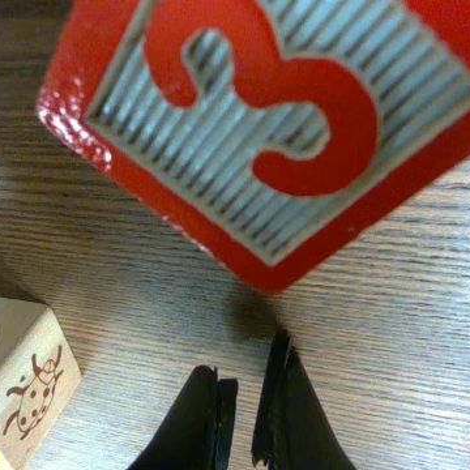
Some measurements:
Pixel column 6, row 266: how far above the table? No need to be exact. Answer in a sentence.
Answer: It's 0 centimeters up.
